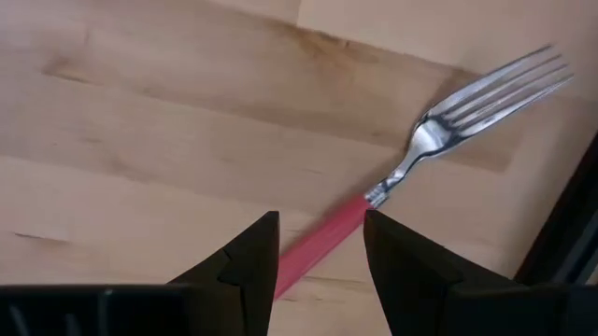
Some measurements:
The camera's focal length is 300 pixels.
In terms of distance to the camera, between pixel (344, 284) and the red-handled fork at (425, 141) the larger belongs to pixel (344, 284).
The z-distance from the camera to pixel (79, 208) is 16.3 centimeters.
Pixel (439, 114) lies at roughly 14.6 centimeters from the camera.
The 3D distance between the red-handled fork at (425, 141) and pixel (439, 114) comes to 1.4 centimeters.
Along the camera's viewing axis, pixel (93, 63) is 13.7 centimeters out.
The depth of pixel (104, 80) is 14.0 centimeters.
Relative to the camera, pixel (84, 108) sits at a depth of 14.4 centimeters.
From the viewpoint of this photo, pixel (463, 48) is 13.6 centimeters away.
